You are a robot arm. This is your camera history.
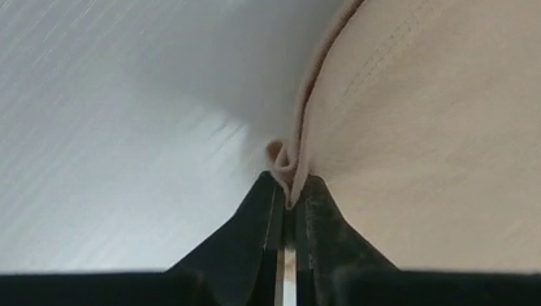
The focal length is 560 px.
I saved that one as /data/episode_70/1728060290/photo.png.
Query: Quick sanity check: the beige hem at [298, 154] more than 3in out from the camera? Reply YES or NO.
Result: YES
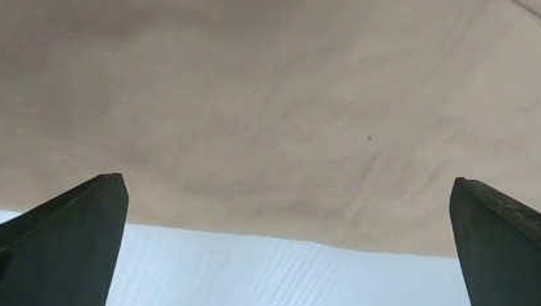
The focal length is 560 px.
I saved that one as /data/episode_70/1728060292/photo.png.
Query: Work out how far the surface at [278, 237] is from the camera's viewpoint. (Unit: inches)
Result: ~9.6in
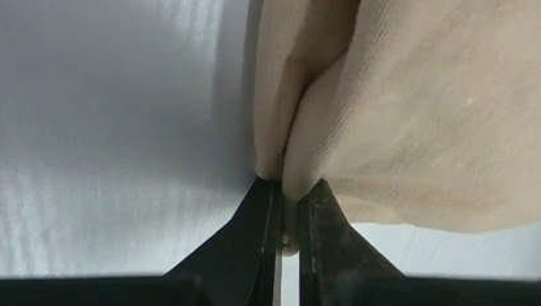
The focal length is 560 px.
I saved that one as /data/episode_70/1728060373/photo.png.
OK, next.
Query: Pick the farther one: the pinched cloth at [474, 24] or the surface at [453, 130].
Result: the surface at [453, 130]
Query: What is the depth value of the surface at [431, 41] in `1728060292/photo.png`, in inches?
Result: ~8.2in
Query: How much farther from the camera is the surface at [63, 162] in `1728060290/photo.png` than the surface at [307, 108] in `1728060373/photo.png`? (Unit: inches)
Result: 1.2in
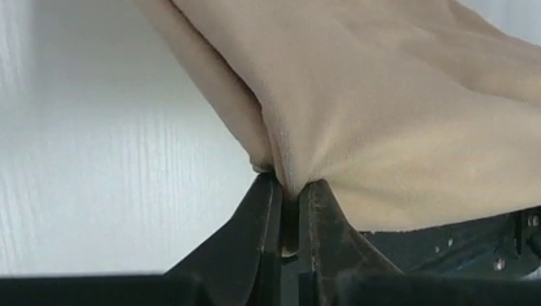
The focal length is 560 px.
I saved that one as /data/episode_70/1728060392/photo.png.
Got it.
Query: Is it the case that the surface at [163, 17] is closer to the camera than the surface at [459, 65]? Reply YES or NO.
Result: YES
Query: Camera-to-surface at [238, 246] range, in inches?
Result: ~3.7in
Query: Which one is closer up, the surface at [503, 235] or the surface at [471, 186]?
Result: the surface at [471, 186]
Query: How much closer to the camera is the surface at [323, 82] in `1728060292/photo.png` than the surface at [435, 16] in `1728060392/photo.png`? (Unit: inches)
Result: 4.1in
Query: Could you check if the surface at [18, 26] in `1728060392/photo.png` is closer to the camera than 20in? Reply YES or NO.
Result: YES
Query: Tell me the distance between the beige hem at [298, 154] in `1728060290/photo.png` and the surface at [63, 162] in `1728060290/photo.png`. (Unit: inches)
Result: ~2.6in
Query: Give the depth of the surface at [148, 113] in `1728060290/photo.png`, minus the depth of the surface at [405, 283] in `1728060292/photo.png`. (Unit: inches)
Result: -5.6in
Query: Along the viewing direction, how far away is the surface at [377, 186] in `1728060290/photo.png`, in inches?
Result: ~6.7in
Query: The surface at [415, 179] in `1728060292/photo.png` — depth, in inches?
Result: ~9.9in
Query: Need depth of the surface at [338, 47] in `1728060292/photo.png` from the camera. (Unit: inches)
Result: ~7.7in
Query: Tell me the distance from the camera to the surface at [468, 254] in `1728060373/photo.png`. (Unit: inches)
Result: ~10.3in
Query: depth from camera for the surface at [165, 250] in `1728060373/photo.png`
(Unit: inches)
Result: ~5.8in
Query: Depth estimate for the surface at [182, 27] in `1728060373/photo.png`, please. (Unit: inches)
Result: ~4.2in
